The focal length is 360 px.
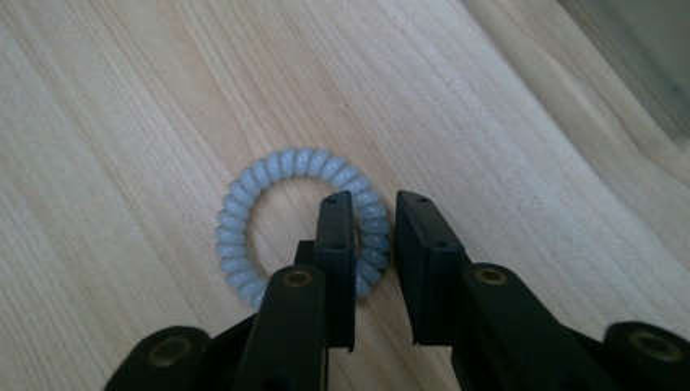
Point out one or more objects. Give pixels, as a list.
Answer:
- coiled ring (280, 214)

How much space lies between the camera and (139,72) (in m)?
0.117

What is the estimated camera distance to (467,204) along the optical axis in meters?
0.112

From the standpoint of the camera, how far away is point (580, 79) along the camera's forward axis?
11.4 centimetres

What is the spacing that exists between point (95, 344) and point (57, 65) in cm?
9.3

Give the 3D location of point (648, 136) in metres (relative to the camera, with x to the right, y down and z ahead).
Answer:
(0.097, -0.019, 0.112)

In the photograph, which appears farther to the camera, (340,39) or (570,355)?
(340,39)

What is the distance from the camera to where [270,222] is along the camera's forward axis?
0.112 m

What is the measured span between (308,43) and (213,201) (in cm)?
6.0

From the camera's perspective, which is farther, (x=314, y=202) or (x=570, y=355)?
(x=314, y=202)

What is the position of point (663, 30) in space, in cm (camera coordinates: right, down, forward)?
(10.2, -5.3, 11.3)

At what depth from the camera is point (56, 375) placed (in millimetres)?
111

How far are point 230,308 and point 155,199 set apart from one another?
0.140 feet

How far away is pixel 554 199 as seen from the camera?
111 mm

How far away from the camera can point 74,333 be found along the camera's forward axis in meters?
0.111

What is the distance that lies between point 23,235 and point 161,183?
0.048m

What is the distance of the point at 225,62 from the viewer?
0.384ft
